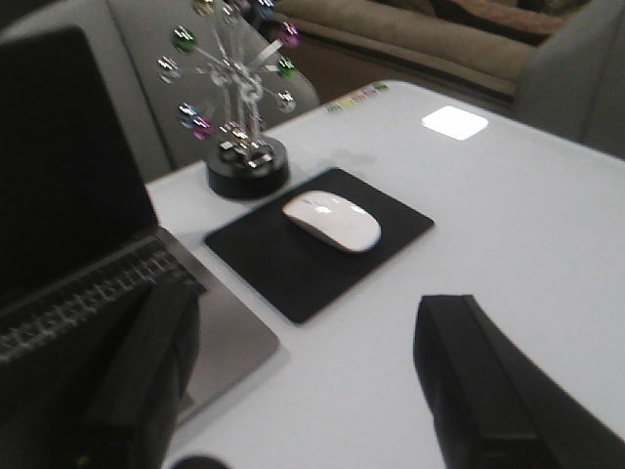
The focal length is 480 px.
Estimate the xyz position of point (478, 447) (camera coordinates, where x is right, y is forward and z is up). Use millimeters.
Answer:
(24, 71, -35)

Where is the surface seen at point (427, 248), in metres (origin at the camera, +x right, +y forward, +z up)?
(0.120, 0.507, -0.038)

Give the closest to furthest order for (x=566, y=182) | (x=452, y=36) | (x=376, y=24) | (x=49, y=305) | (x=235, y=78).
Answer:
(x=49, y=305), (x=235, y=78), (x=566, y=182), (x=452, y=36), (x=376, y=24)

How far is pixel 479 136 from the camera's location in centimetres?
69.1

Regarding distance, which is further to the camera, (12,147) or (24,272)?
(24,272)

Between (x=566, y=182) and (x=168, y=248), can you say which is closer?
(x=168, y=248)

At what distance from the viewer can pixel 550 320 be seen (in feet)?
1.408

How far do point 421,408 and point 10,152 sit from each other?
0.399 metres

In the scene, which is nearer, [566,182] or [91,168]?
[91,168]

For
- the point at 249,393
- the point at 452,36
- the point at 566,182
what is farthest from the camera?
the point at 452,36

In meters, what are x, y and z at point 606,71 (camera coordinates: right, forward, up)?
(0.510, 0.840, 0.245)

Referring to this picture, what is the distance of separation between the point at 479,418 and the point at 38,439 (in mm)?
62

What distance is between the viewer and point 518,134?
69.3 cm

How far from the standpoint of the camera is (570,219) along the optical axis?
1.772 ft

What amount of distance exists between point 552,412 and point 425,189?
1.746ft

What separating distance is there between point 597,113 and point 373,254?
24.71 inches

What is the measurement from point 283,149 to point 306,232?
0.441 feet

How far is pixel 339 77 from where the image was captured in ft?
4.690

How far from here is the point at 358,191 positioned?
590 mm

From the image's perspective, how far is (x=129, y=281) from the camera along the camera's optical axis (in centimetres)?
46.4

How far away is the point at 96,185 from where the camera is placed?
1.543ft

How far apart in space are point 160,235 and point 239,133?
0.153 m

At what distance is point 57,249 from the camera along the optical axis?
1.524 ft
